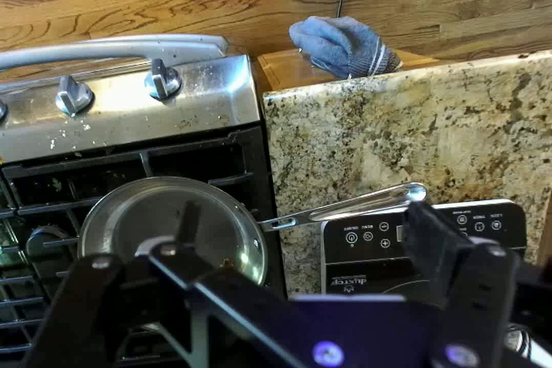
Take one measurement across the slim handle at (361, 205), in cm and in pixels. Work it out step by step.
Actual span ≈ 20.4 cm
Edges: (266, 231), (425, 189)
Span in the image = √((425 − 266)² + (231 − 189)²) = 164 px
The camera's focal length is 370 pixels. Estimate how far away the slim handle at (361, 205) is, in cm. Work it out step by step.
Distance from the camera = focal length × actual span / span in the image = 370 × 20.4 / 164 = 46.0 cm
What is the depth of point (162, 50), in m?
0.626
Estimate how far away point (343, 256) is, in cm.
55.6
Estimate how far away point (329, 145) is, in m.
0.543
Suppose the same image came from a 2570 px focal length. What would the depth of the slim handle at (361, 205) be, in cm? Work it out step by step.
Distance from the camera = focal length × actual span / span in the image = 2570 × 20.4 / 164 = 319.7 cm
